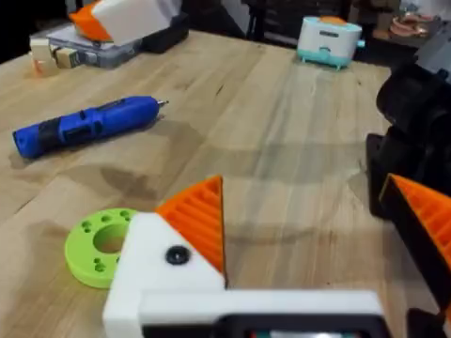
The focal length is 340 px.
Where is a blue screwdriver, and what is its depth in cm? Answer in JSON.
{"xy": [127, 114], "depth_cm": 49.2}
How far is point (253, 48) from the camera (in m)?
0.880
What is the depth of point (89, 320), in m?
0.284
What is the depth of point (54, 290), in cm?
30.3
